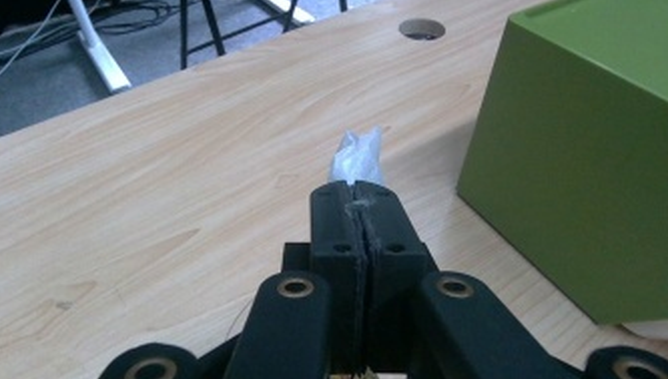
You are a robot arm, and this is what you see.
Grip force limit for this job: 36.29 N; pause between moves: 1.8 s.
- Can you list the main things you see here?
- Black gripper, crumpled whitish item, green box, wooden tabletop
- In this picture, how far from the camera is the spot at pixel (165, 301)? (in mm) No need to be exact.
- 256 mm
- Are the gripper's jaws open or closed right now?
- The gripper's jaws look closed, or very nearly so.
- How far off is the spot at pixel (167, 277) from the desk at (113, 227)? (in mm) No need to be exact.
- 63 mm
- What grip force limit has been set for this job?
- The grip force limit is 36.29 N.
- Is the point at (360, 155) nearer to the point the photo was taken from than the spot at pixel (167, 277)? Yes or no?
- yes
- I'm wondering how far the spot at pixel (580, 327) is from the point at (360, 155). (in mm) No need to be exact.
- 187 mm
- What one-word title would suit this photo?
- Gripper
